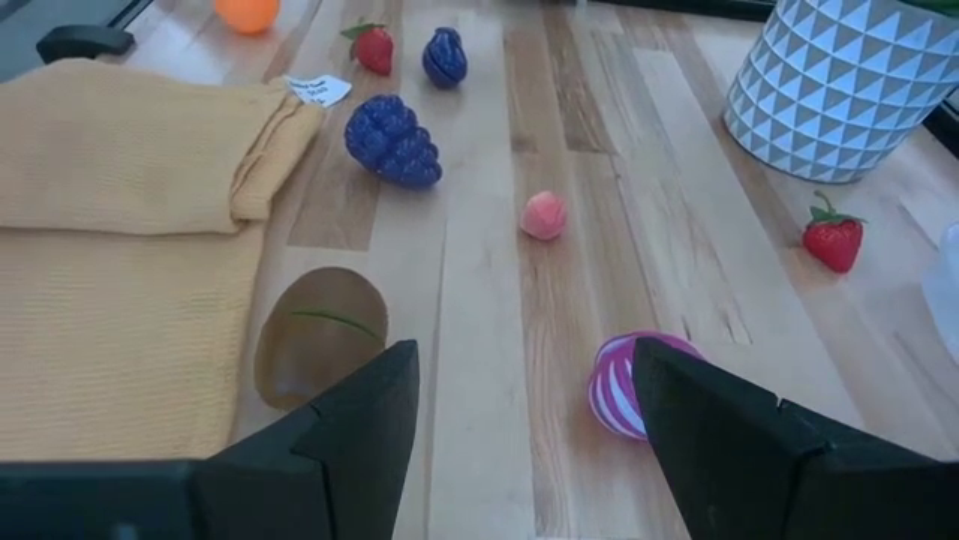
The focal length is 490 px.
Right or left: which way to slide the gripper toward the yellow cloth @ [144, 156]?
Left.

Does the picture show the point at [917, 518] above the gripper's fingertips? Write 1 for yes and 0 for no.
0.

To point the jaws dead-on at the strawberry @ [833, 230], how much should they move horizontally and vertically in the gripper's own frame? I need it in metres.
Right by 0.211 m, down by 0.026 m.

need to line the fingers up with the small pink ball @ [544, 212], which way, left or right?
Right.

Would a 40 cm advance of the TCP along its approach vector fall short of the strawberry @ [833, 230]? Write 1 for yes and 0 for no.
0

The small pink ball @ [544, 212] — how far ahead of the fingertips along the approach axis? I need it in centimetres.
Approximately 18.6 cm.

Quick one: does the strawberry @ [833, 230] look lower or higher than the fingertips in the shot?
Higher.

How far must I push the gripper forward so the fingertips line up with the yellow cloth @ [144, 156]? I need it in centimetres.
Approximately 18.8 cm.

